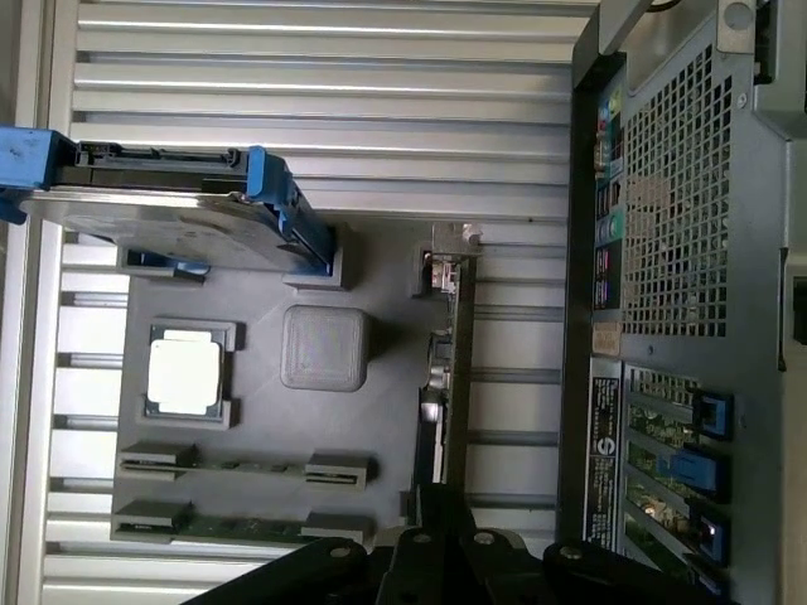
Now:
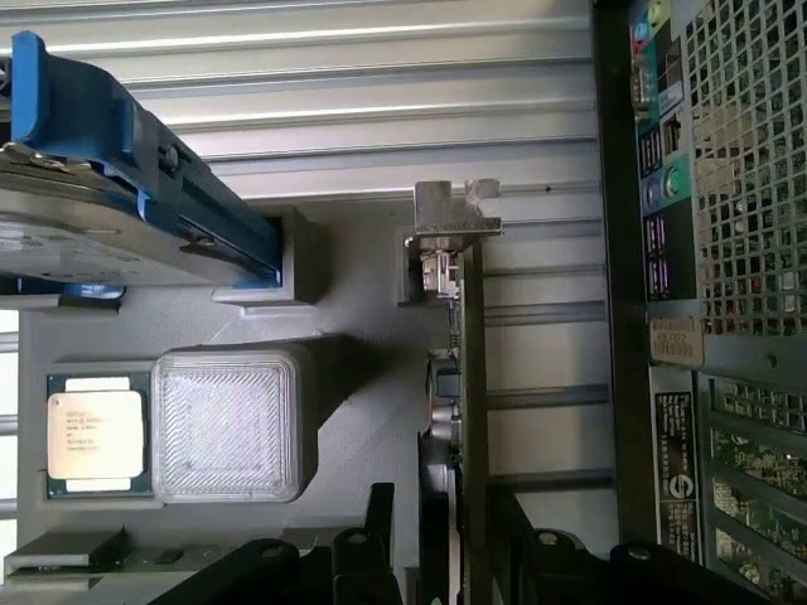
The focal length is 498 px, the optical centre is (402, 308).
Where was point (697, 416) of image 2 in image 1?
[622, 396]
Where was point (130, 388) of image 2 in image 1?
[211, 341]
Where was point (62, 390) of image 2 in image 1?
[161, 337]
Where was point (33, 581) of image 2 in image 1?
[135, 470]
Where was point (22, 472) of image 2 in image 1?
[124, 396]
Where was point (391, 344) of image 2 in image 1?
[403, 325]
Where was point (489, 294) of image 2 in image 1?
[479, 295]
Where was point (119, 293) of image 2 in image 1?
[205, 270]
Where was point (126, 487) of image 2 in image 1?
[202, 412]
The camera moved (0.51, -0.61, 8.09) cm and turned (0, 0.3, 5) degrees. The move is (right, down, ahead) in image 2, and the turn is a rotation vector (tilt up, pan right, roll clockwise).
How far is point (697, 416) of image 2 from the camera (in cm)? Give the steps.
Same point in image 1: (622, 396)
Lens distortion: small
With the camera's turn undone = (622, 396) rotated by (0, -0.3, -5) degrees = (626, 376)
Shift in x = 626 − 697 = -71 px
Pixels from centre = 626 − 402 = 224 px
Depth = (focal length × move right − pixels from centre × move ahead) / shift = (498 × 0.51 − 224 × 8.09) / (-71) = (253.98 − 1812.16) / (-71) = -1558.18 / (-71) = 21.9 cm
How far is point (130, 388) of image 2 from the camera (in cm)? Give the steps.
Same point in image 1: (211, 341)
Lens distortion: small
With the camera's turn undone = (211, 341) rotated by (0, -0.3, -5) degrees = (212, 358)
Shift in x = 212 − 130 = 82 px
Pixels from centre = 212 − 402 = -190 px
Depth = (focal length × move right − pixels from centre × move ahead) / shift = (498 × 0.51 − (-190) × 8.09) / 82 = (253.98 − (-1537.1)) / 82 = 1791.08 / 82 = 21.8 cm
